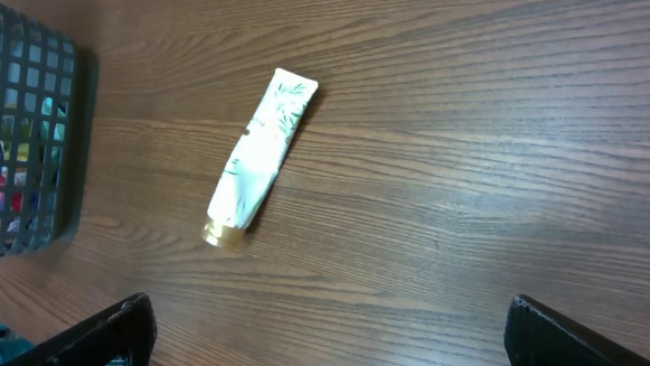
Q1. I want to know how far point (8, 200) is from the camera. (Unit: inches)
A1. 20.3 in

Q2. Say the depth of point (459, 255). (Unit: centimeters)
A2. 33.4 cm

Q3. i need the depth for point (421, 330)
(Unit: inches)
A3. 13.6 in

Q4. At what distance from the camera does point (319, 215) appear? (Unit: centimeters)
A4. 40.5 cm

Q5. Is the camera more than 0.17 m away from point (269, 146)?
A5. yes

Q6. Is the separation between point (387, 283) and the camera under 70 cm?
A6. yes

